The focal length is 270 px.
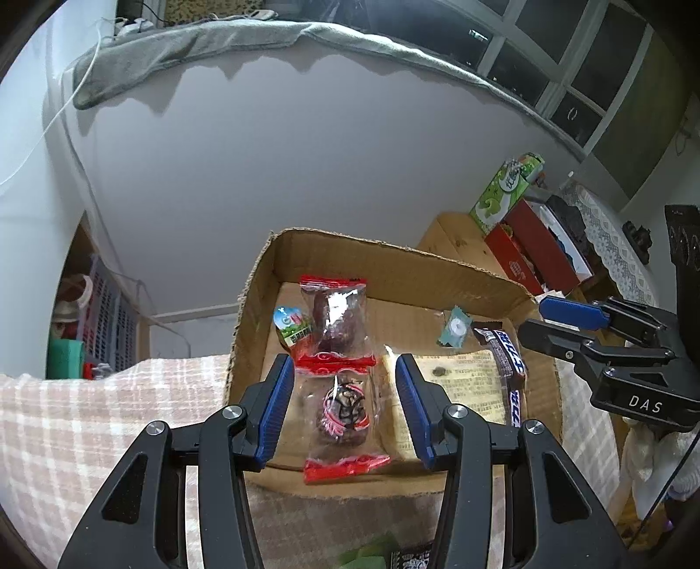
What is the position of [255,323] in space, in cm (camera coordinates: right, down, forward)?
(-6.1, 2.2, 17.4)

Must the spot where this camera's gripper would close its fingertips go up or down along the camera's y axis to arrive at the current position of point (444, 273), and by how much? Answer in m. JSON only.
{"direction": "up", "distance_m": 0.050}

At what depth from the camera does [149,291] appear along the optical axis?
2.150ft

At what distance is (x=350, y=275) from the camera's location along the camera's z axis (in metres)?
0.224

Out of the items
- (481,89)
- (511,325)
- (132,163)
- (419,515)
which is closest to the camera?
(419,515)

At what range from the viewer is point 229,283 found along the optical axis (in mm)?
763

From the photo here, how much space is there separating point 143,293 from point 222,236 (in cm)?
34.6

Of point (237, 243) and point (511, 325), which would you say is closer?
point (511, 325)

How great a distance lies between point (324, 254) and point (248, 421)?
5.98 inches

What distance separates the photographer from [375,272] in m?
0.222

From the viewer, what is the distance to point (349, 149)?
0.509 metres

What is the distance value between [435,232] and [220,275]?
0.669m

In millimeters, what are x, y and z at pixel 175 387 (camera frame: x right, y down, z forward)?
(-128, 72, 164)

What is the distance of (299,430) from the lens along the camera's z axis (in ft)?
0.559

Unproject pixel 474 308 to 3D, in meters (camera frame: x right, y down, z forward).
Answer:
(0.134, 0.018, 0.255)

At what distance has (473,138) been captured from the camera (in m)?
0.550

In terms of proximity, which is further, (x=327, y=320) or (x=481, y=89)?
(x=481, y=89)

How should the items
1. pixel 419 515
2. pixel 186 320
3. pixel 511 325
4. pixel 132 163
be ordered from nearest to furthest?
pixel 419 515
pixel 511 325
pixel 132 163
pixel 186 320

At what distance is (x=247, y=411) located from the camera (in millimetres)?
79

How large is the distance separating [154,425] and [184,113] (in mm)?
480

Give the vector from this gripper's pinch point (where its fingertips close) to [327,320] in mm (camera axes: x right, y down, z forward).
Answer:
(-13, -15, 57)

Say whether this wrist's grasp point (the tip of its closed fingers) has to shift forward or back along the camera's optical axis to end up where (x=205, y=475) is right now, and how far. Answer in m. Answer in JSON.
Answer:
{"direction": "back", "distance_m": 0.082}

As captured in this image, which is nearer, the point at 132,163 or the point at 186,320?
the point at 132,163

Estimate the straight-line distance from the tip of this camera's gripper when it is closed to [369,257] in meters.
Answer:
0.103

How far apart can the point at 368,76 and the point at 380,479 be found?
55.6 cm

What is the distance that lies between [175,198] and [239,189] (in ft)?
0.467

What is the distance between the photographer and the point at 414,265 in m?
0.217
